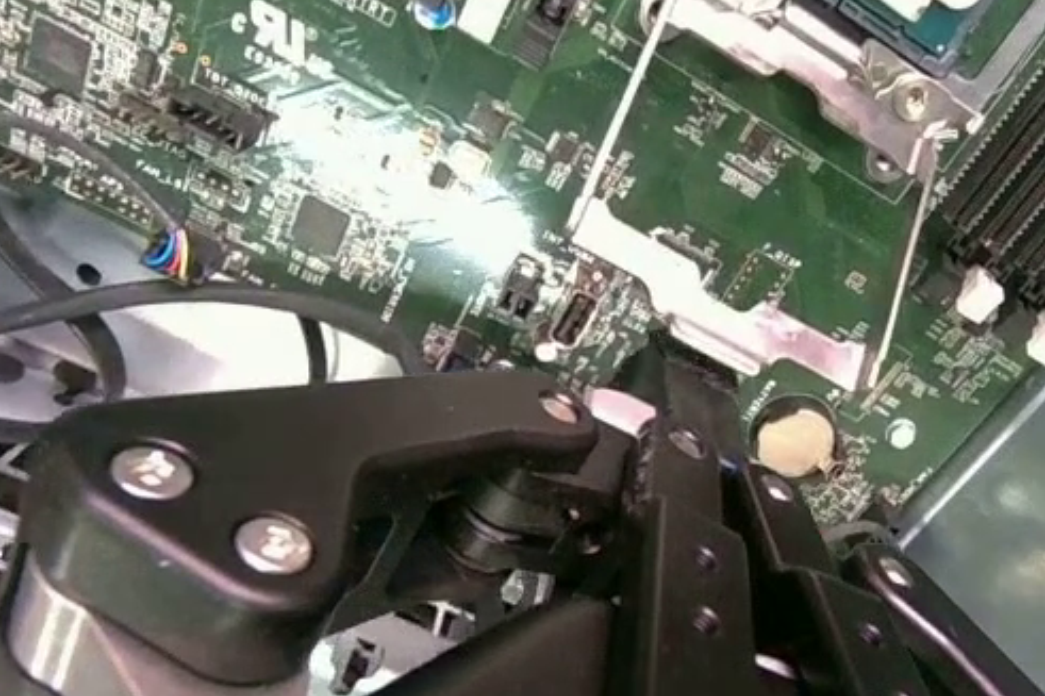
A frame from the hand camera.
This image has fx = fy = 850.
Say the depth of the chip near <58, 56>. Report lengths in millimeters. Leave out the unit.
169
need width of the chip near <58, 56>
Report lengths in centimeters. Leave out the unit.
1.2
